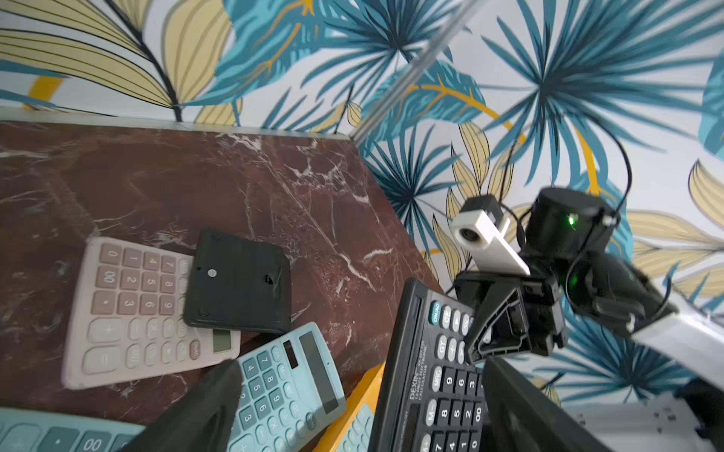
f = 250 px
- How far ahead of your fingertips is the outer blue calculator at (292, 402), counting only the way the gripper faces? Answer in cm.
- That'd be 12.4 cm.
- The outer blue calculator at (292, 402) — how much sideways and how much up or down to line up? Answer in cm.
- Slide 8.5 cm left and 23.6 cm down.
